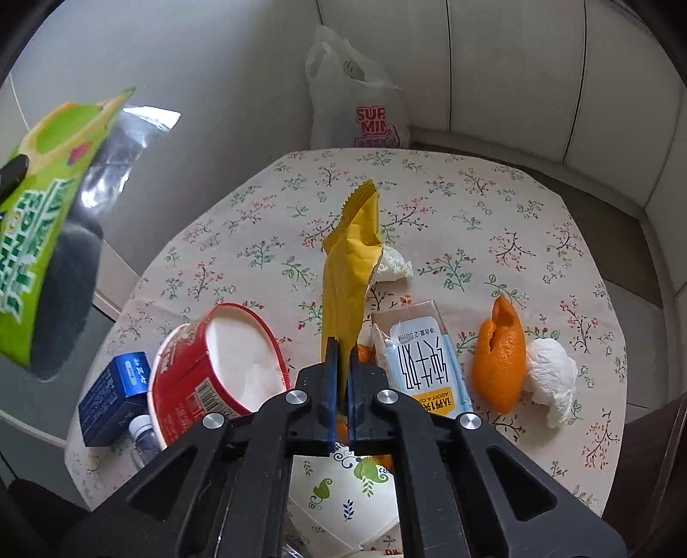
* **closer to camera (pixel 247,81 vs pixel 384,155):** pixel 384,155
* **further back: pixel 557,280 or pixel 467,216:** pixel 467,216
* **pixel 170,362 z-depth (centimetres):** 14.4
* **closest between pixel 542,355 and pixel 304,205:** pixel 542,355
